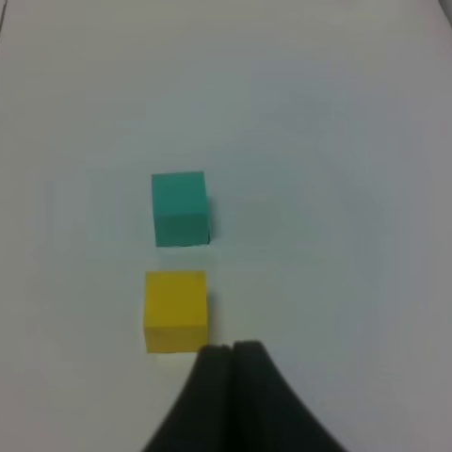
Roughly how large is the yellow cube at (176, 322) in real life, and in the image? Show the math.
Real size ≈ 5.3 cm
Endpoints: (176, 271), (176, 351)
Apparent size = 351 − 271 = 80 px
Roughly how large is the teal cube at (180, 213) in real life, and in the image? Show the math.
Real size ≈ 5.5 cm
Endpoints: (179, 173), (182, 246)
Apparent size = √((182 − 179)² + (246 − 173)²) = 73 px
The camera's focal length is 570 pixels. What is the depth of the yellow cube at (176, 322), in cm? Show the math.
Depth = focal length × real size / apparent size = 570 × 5.3 / 80 = 37.8 cm
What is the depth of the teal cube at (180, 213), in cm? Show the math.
Depth = focal length × real size / apparent size = 570 × 5.5 / 73 = 42.9 cm
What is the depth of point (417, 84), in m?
0.576
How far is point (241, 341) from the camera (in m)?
0.394
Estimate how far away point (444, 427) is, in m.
0.361
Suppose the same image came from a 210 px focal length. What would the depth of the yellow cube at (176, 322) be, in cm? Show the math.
Depth = focal length × real size / apparent size = 210 × 5.3 / 80 = 13.9 cm
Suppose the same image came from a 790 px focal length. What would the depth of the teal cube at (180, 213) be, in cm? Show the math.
Depth = focal length × real size / apparent size = 790 × 5.5 / 73 = 59.5 cm
